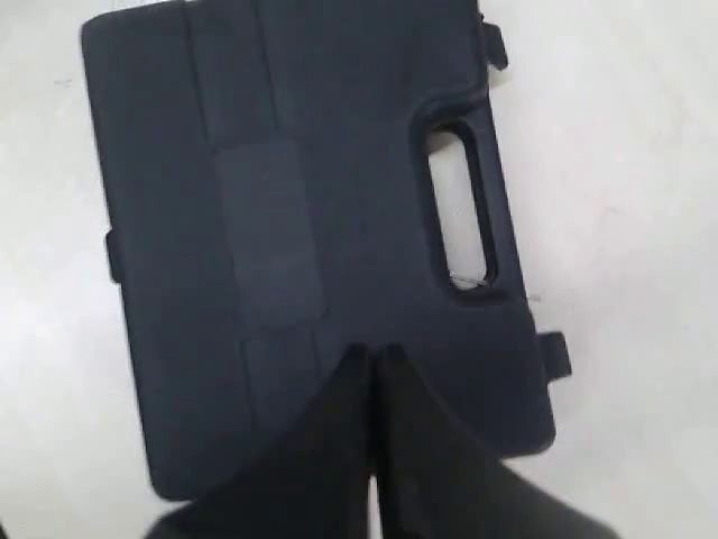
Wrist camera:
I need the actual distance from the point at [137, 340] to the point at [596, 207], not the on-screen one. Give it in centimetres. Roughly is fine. 28 cm.
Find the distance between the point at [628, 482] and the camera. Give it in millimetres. 338 mm.
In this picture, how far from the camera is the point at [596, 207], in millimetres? 348 mm.
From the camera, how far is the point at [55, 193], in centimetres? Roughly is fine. 36 cm.
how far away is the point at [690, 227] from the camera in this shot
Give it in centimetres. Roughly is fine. 34 cm.
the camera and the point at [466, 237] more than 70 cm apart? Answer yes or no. No.
